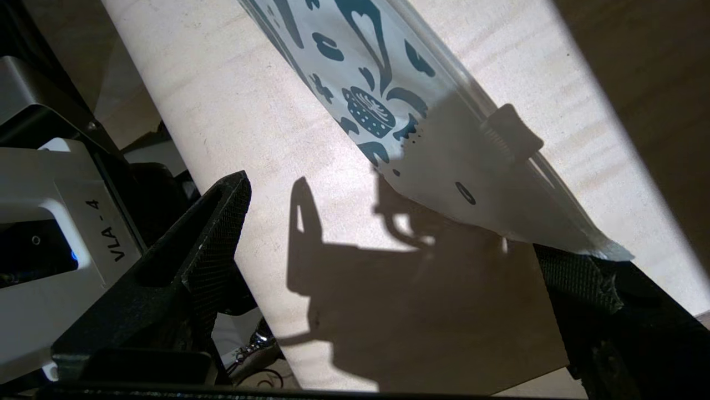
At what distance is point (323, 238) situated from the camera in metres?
0.185

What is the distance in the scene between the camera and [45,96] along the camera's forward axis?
0.333 meters

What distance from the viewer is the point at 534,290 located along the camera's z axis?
167 mm

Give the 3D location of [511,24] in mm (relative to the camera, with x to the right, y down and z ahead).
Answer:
(70, -79, 162)

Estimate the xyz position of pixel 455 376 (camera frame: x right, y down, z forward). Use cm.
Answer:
(4.9, 8.8, 17.6)

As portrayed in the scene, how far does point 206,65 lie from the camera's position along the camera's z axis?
0.628 feet

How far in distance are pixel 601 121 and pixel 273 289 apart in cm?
17.8

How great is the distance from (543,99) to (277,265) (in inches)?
6.05

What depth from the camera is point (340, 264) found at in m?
0.184

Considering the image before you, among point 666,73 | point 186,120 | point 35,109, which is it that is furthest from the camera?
point 35,109

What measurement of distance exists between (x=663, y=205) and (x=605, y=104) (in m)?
0.051

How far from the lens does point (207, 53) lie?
0.191m

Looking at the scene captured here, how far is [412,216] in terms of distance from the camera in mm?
175

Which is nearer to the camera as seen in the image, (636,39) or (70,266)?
(636,39)

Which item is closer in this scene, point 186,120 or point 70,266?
point 186,120

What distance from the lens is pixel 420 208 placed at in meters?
0.174

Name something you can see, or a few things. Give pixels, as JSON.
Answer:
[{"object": "slider", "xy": [507, 134]}]

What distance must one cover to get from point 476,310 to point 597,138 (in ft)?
0.313
